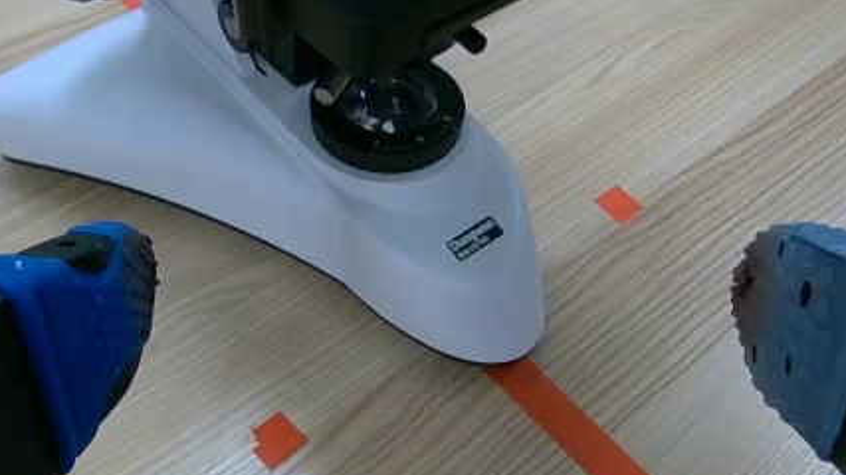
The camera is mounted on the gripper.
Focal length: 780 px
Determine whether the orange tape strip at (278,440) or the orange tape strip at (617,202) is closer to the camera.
The orange tape strip at (278,440)

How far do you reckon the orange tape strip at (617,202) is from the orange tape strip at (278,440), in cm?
~21.4 cm

